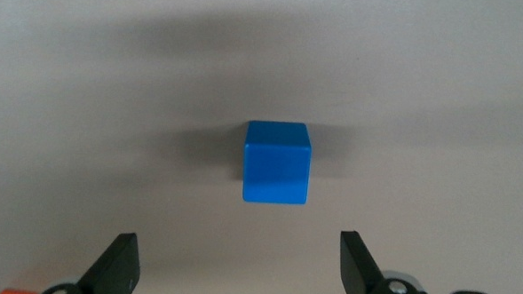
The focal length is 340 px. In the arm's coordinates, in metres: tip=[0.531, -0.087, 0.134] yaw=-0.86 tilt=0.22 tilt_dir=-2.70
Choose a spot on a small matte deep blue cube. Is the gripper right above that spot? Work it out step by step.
Small matte deep blue cube: at (276, 147)
Going straight down, the gripper lands at: (253, 151)
Error right in the picture ≈ 0.017 m
Error up in the picture ≈ 0.004 m
Picture right, in the arm's axes = (cos(yaw), sin(yaw)) = (cos(-0.86), sin(-0.86)) = (0.652, -0.758)
Picture up, in the arm's axes = (-sin(yaw), cos(yaw)) = (0.758, 0.652)
Move = error right * picture right + error up * picture up = 0.017 * (0.652, -0.758) + 0.004 * (0.758, 0.652) = (0.014, -0.010) m
New position = tip + move = (0.531, -0.087) + (0.014, -0.010) = (0.545, -0.097) m
Length of the move = sqrt(0.014^2 + (-0.010)^2) = 0.017 m
Lined up (within 0.02 m)? 0.017 < 0.02, so yes
